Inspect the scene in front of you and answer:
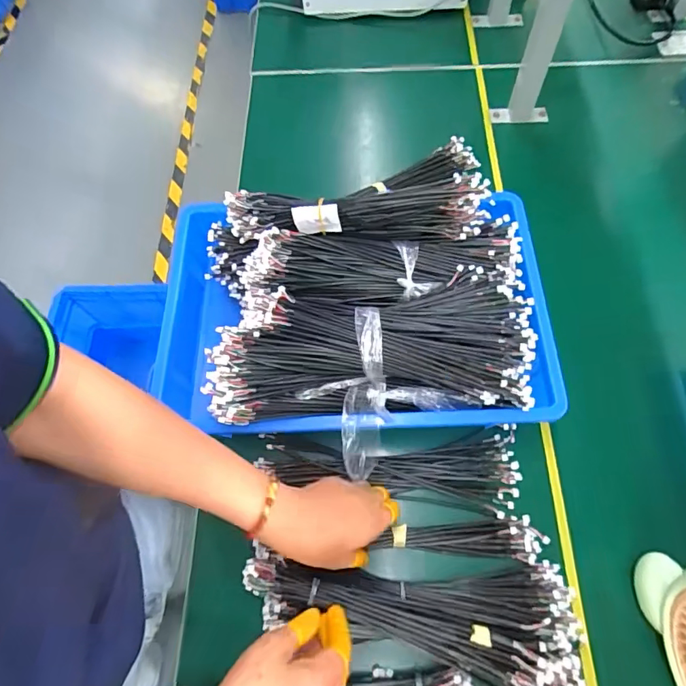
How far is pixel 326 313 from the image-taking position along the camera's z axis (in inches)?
19.78

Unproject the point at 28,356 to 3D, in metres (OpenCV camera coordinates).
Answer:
(-0.187, 0.007, 0.288)

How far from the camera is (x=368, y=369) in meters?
0.490

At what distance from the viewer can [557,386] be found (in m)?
0.479

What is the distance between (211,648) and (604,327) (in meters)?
0.813

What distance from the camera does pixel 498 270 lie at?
0.498 meters

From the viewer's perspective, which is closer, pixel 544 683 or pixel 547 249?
pixel 544 683

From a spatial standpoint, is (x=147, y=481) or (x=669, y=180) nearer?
(x=147, y=481)

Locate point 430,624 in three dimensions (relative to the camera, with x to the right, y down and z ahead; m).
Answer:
(0.081, 0.256, 0.446)

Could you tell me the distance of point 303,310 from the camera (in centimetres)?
50.3

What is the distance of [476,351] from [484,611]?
0.244m

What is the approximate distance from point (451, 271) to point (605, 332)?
539 millimetres

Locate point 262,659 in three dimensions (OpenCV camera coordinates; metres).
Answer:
(-0.056, 0.221, 0.349)

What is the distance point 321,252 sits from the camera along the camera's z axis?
0.536 m

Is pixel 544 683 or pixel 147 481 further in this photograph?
pixel 544 683

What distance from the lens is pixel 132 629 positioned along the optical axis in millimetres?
386

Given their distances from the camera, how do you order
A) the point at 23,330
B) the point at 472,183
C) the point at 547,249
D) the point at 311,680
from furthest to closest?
the point at 547,249
the point at 472,183
the point at 311,680
the point at 23,330

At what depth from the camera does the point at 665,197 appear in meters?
0.780

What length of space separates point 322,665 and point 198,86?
208.9cm

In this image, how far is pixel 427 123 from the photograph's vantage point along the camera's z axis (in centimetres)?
82.1

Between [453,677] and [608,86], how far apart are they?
87.0cm

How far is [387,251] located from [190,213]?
0.263 metres

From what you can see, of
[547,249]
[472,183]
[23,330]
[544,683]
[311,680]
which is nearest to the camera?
[23,330]
